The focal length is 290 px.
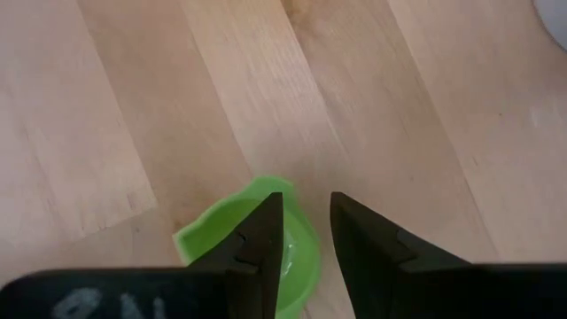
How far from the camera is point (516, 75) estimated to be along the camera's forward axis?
5.39 inches

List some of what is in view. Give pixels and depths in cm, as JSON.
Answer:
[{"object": "small green plastic measuring cup", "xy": [303, 257], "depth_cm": 13.6}]

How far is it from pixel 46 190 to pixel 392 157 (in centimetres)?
16.9

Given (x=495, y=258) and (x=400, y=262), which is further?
(x=495, y=258)

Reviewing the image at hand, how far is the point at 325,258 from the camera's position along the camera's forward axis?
13.7 centimetres

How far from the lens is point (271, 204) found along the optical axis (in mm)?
96

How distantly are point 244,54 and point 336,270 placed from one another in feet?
0.37

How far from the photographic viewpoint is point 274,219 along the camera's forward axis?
8.4 centimetres

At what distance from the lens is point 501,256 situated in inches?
5.30

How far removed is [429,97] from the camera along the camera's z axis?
0.14 metres

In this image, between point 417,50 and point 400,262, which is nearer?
point 400,262

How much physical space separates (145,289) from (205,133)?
11.1 cm

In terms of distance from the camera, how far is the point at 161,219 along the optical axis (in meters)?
0.14

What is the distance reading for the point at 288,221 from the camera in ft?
0.45

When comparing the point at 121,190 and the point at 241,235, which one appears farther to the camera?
the point at 121,190

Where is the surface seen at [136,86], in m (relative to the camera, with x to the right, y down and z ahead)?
(-0.073, -0.036, 0.141)

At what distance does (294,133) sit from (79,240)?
4.61 inches

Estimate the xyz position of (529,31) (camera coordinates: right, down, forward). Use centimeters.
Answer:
(11.8, -6.1, 13.7)
